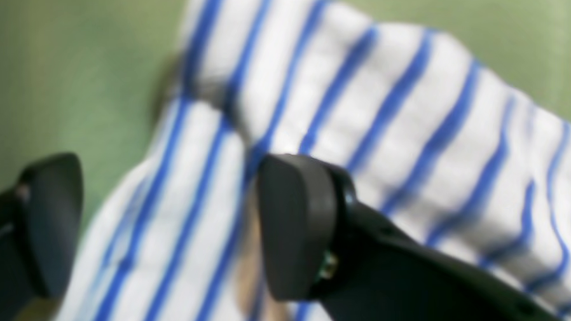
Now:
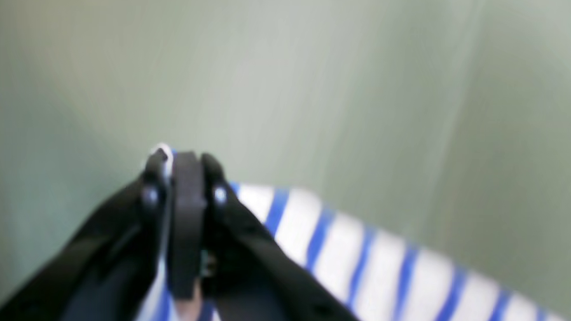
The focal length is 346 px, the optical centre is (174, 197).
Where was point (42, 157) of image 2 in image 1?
[80, 92]
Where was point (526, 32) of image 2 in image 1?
out of view
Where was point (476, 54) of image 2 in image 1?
out of view
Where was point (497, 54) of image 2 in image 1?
out of view
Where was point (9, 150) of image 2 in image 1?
[44, 84]
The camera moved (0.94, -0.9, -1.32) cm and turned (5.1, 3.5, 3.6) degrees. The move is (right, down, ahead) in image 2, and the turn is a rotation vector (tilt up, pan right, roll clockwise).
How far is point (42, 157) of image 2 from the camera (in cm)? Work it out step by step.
Same point in image 1: (80, 92)
Lens distortion: small
With the camera's turn undone = (80, 92) rotated by (-5.1, -3.5, -3.6) degrees = (54, 130)
Shift in y = 130 - 157 = -27 px
Pixels from centre = 130 - 197 = -67 px
Depth = (focal length * move down - pixels from centre * move ahead) / shift = (346 * (-0.9) - (-67) * (-1.32)) / (-27) = (-311.4 - 88.44) / (-27) = -399.84 / (-27) = 14.8 cm
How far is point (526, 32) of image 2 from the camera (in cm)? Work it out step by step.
Same point in image 1: out of view, so can't triangulate
Depth by eye ≈ 15.2 cm
